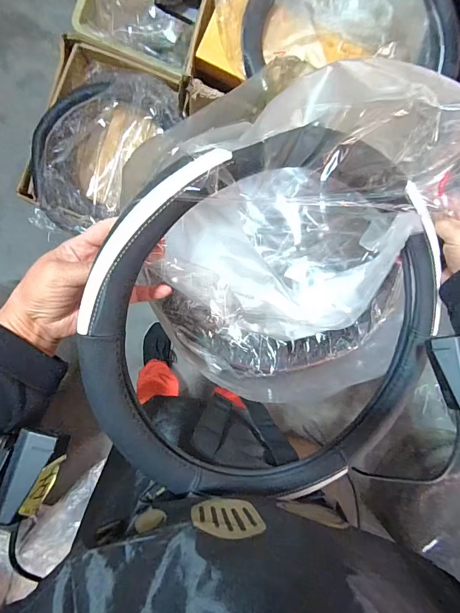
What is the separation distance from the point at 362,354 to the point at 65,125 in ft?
2.758

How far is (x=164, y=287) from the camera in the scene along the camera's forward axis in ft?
1.088

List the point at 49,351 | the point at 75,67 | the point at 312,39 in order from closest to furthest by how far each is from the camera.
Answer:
the point at 49,351, the point at 312,39, the point at 75,67

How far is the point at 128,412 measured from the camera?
0.309m

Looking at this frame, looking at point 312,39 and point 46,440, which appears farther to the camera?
point 312,39

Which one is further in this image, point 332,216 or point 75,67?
point 75,67

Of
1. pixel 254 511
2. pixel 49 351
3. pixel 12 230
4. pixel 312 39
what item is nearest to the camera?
pixel 254 511

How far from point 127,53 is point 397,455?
1424mm

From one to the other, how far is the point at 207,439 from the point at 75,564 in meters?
0.218

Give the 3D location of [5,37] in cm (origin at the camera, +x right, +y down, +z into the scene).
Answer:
(-69.0, -82.9, 111.1)

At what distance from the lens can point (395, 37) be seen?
2.126ft

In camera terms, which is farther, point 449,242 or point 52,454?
point 449,242

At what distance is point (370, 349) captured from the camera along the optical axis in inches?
20.62

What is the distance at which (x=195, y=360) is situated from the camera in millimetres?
485

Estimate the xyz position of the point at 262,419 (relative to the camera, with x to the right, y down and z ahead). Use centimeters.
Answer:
(4.8, 16.6, 53.2)

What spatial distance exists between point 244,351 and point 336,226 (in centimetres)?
23.3

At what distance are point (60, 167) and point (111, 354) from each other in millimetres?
766

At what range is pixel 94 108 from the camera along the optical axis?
2.877 feet

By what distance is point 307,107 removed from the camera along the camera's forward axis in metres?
0.254

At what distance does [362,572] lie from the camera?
205mm

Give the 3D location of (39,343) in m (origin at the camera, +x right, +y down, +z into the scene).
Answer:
(-0.163, 0.031, 0.308)

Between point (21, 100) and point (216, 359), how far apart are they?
1156 millimetres

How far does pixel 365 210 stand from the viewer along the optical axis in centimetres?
34.9
